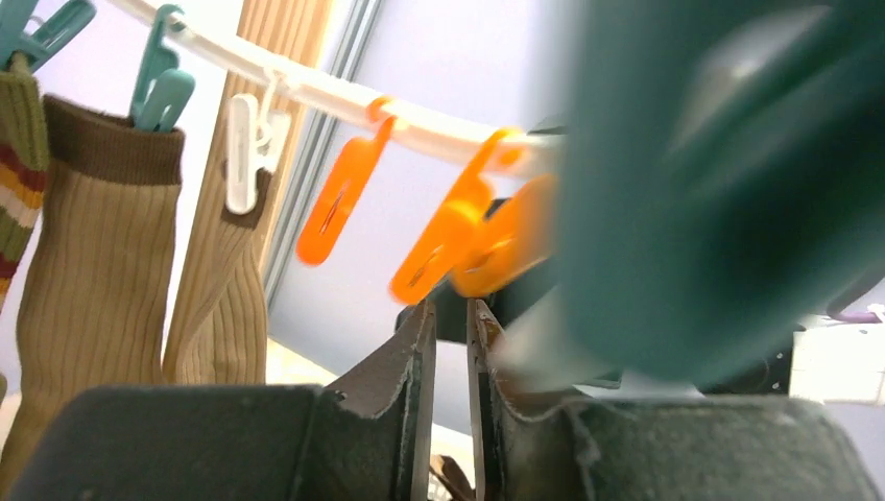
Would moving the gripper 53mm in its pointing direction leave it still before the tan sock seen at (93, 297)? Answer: no
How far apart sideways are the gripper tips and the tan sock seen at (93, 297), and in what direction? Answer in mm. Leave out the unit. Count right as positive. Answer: -160
